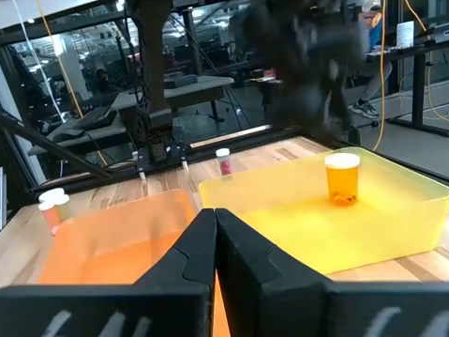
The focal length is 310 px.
if the hand moves 0.7 meters straight ahead, does it still fall short of the white round cap at pixel (342, 160) Answer: No.
I need to center on the white round cap at pixel (342, 160). Shift left or right? Answer: Right.
